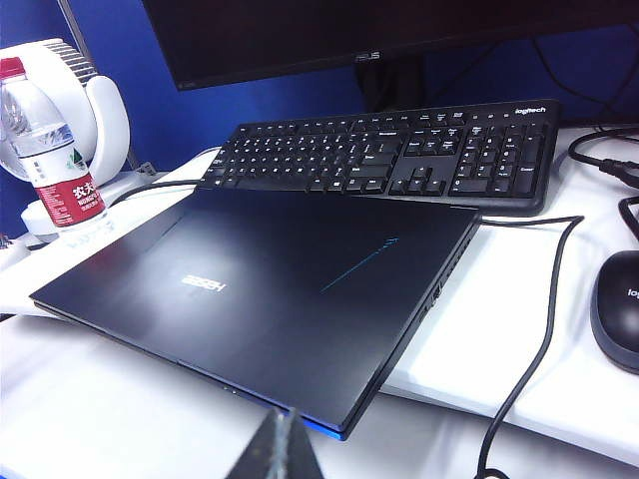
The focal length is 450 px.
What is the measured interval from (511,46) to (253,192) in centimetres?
37.1

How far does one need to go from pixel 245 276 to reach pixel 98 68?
30.28 inches

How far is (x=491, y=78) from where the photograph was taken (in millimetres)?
604

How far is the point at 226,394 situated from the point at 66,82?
0.58 meters

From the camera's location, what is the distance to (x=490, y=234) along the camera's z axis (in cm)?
40.2

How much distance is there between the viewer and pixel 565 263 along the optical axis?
13.49 inches

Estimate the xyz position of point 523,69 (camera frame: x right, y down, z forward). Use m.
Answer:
(0.253, -0.215, 0.582)

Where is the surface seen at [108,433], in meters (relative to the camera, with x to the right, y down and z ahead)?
(-0.166, 0.150, 0.350)

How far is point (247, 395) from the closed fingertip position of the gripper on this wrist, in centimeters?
19.0

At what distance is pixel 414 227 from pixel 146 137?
0.77 metres

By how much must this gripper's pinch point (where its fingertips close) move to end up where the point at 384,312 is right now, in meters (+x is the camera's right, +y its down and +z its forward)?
(0.049, 0.013, 0.206)

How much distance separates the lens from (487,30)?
0.45m

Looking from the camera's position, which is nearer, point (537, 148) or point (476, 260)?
point (476, 260)

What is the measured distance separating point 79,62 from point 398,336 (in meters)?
0.71

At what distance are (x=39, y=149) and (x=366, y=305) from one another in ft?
1.40

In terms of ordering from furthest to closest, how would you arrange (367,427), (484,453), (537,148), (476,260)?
(537,148)
(476,260)
(367,427)
(484,453)

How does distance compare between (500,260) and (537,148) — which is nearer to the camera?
(500,260)

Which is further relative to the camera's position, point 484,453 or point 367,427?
point 367,427

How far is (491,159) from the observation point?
1.491 ft

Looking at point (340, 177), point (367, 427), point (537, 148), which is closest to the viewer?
point (367, 427)

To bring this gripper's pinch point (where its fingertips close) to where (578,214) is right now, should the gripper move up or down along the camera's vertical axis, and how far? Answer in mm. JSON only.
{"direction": "up", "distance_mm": 58}

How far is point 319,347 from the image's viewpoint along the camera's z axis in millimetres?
287

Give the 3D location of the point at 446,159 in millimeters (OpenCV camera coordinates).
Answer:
(129, -84, 481)

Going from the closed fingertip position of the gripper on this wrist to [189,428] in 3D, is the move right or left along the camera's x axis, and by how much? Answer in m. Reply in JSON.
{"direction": "left", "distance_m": 0.092}

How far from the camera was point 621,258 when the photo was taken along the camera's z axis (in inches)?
11.39

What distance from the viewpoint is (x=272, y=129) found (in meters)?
0.65

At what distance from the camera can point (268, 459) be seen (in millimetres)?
81
